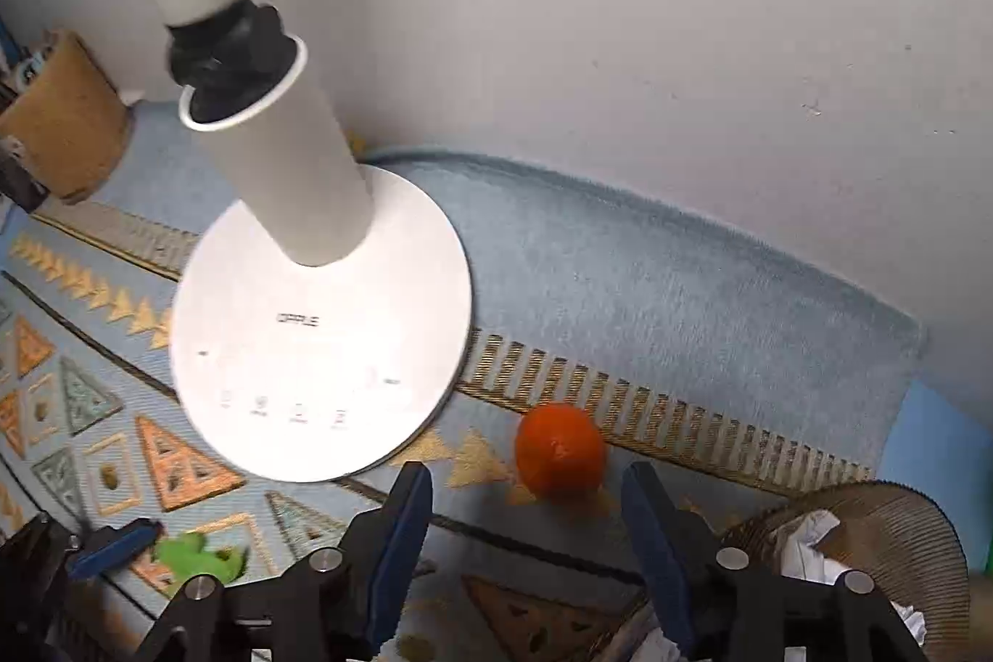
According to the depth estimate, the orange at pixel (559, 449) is 16.1 centimetres from the camera.
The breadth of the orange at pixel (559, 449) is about 3.6 centimetres.
